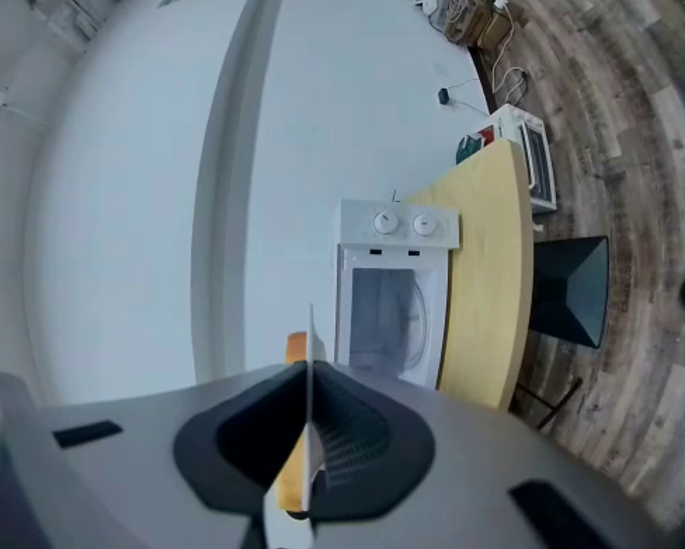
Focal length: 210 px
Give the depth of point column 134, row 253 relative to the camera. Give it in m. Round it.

It's 0.63 m away.

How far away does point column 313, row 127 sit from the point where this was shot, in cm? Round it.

The depth is 83 cm.

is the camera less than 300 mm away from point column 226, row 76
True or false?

False

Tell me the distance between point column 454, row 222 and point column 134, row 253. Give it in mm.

I get 1118 mm.

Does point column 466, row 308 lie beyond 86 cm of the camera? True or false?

False

